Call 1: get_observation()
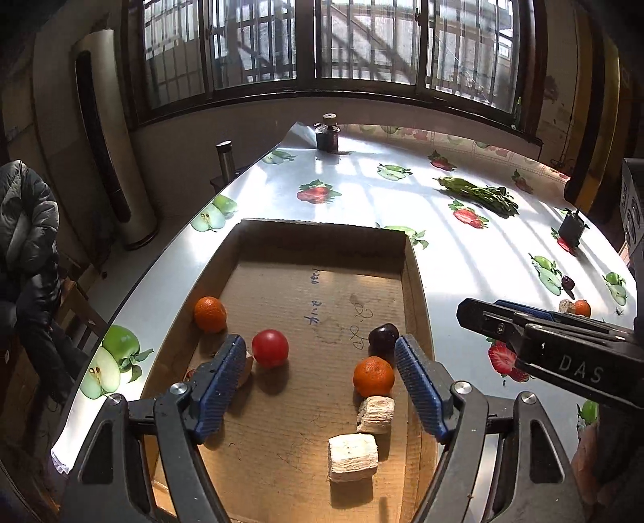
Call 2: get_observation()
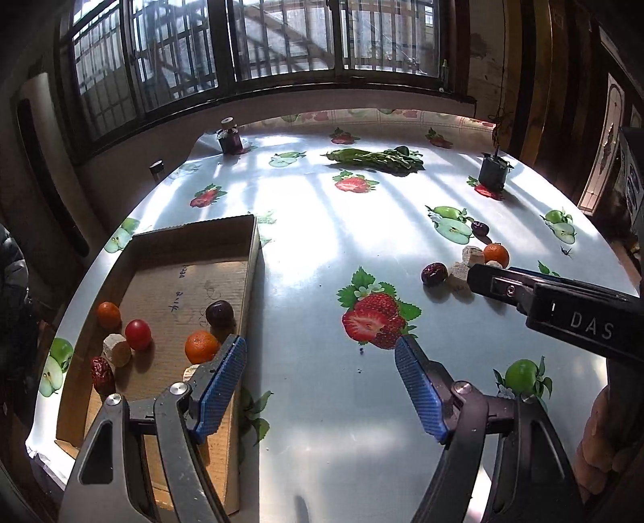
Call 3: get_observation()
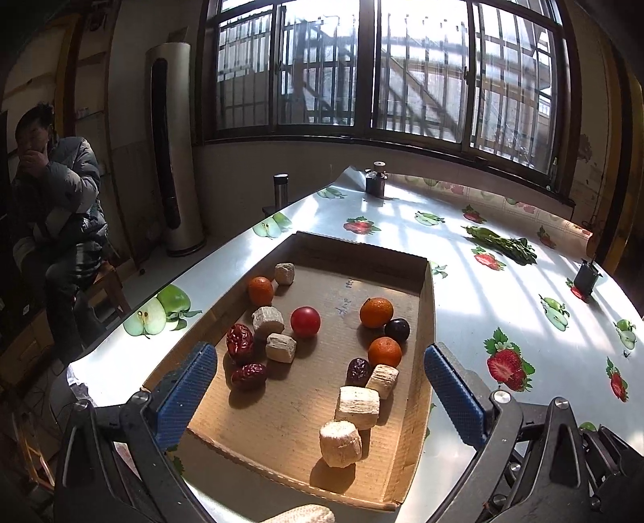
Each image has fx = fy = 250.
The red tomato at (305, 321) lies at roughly 23.2 centimeters from the camera.
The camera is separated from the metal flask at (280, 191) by 118.5 centimeters.
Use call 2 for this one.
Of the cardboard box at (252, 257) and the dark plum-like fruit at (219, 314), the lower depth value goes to the dark plum-like fruit.
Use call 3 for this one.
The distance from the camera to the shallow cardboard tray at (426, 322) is 23.8 centimeters.
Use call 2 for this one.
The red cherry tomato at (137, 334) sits 18.5 centimeters from the camera.
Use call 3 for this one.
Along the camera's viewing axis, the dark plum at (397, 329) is 23.4 centimeters out.
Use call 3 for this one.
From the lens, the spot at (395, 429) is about 16.3 centimeters away.
